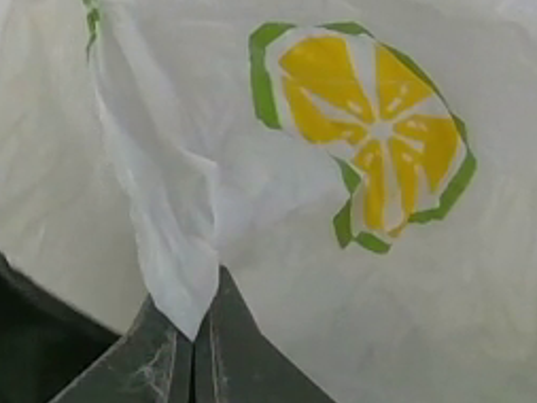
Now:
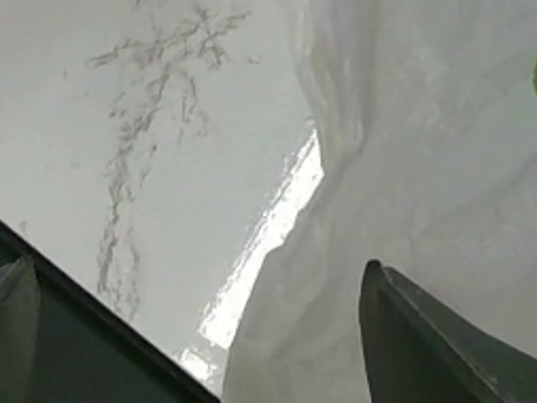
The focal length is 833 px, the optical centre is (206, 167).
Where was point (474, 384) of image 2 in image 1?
on the gripper
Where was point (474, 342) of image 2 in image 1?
on the gripper
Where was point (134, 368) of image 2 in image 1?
out of view
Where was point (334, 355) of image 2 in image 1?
out of view
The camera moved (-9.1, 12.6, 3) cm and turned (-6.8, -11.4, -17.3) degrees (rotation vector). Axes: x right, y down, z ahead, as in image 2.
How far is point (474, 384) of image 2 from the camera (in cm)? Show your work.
Same point in image 1: it moves with the camera, so can't triangulate
Depth: about 9.1 cm
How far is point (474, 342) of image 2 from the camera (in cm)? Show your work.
Same point in image 1: it moves with the camera, so can't triangulate
Depth: about 10.5 cm
